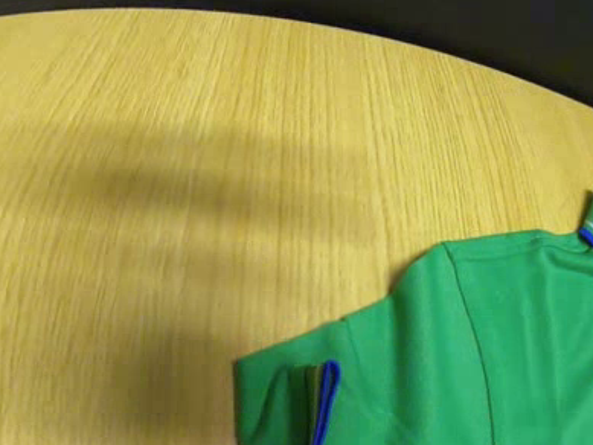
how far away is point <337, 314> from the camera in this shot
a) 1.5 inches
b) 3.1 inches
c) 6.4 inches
c

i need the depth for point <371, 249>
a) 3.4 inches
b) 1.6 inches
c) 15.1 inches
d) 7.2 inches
d

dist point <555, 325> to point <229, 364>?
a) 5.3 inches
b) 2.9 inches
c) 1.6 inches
a

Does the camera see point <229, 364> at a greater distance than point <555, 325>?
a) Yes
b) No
b

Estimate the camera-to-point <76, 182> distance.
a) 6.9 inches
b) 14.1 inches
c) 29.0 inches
a

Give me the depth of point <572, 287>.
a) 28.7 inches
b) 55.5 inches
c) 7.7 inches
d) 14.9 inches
c

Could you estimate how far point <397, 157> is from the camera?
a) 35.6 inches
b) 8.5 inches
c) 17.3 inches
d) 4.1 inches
b

